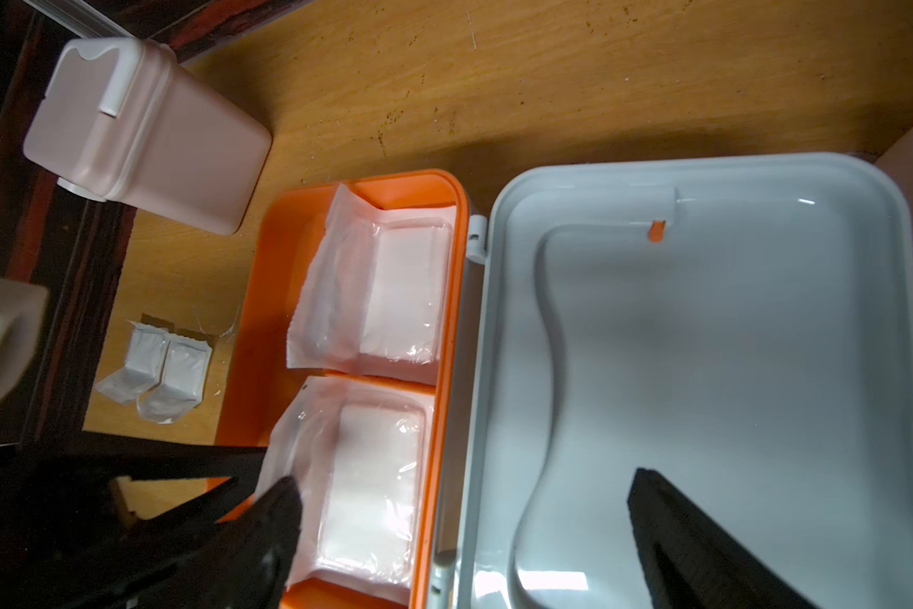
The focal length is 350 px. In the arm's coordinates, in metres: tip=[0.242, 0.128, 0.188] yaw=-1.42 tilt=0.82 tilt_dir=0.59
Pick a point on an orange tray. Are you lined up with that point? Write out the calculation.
Orange tray: pixel (264, 385)
Spot straight below the gripper: (532, 451)
Offset right in the image ≈ -0.182 m
Offset up in the image ≈ 0.029 m
Image right, in the arm's axes = (cos(yaw), sin(yaw)) = (cos(-1.42), sin(-1.42)) = (0.150, -0.989)
Image up, in the arm's axes = (-sin(yaw), cos(yaw)) = (0.989, 0.150)
Move = offset right × image right + offset up × image up = -0.182 × (0.150, -0.989) + 0.029 × (0.989, 0.150) = (0.001, 0.184) m
Goal = tip + move = (0.242, 0.128) + (0.001, 0.184) = (0.243, 0.312) m
Length of the move = √(0.001² + 0.184²) = 0.184 m
Lined up (within 0.02 m)? 0.184 ≥ 0.02, so no
